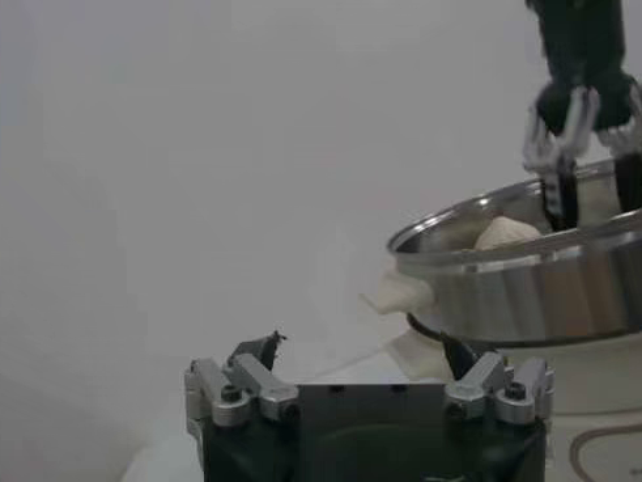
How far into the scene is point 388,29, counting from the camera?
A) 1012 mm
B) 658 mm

B) 658 mm

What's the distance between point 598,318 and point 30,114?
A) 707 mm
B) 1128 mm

A) 707 mm

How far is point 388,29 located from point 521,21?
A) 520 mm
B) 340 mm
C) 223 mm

C) 223 mm

